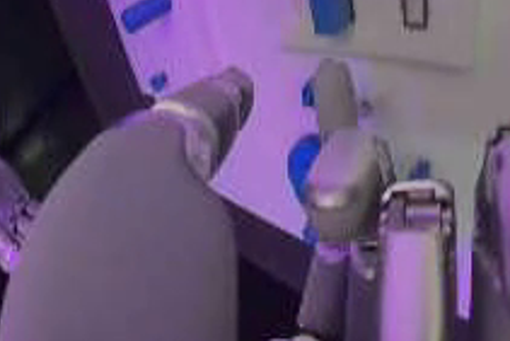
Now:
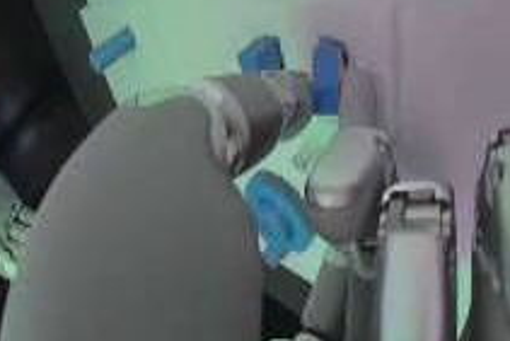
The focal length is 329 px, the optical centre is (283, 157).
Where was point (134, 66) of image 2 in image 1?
[167, 28]
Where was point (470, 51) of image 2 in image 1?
out of view
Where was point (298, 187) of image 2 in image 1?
hidden
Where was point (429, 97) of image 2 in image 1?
[507, 17]
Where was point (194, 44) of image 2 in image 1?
out of view
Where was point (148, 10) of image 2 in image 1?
out of view
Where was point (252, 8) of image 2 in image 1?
out of view
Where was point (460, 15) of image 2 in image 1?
out of view
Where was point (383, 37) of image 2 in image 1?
out of view
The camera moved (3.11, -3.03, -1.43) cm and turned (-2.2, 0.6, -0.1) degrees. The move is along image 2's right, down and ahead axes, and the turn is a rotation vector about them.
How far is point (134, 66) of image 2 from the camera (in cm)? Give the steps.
In image 1: (167, 28)
Lens distortion: too large to triangulate
Depth by eye ≈ 27.0 cm
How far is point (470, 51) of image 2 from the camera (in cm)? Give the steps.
In image 1: out of view, so can't triangulate
Depth by eye ≈ 10.4 cm
